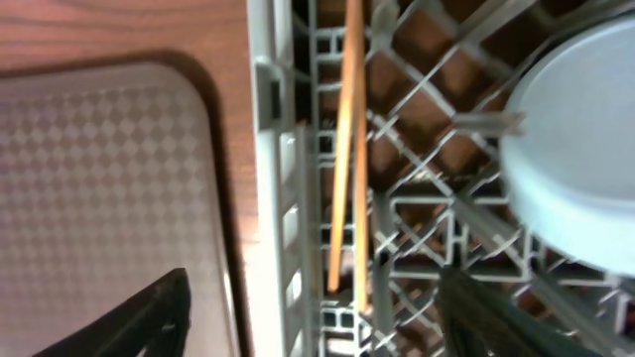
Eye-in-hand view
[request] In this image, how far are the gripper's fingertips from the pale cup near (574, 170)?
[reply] 120 millimeters
